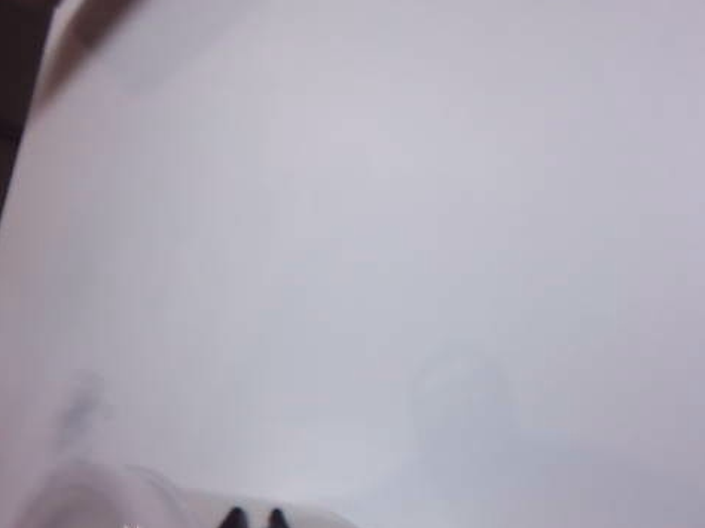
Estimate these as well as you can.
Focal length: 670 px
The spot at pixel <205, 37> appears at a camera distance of 422 millimeters.
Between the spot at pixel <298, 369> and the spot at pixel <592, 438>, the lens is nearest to the spot at pixel <592, 438>.
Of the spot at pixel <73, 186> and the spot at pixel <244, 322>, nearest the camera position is the spot at pixel <244, 322>.
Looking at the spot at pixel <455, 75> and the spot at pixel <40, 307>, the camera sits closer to the spot at pixel <455, 75>.
